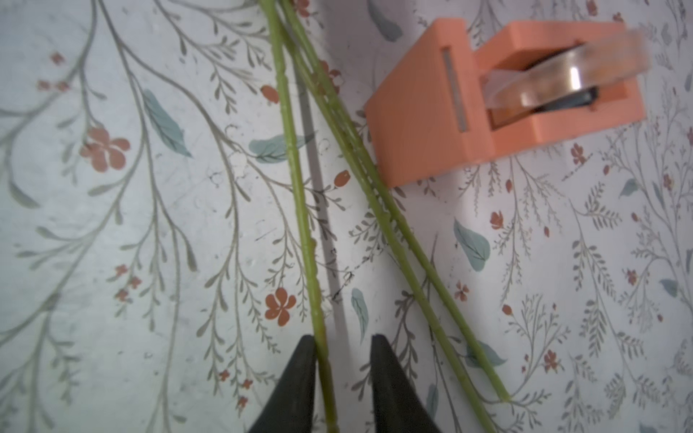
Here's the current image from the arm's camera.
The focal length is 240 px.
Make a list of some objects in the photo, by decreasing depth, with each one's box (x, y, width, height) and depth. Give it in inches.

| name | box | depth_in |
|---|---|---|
| clear tape roll | [483, 30, 167, 97] | 3.9 |
| orange tape dispenser | [365, 18, 285, 170] | 3.0 |

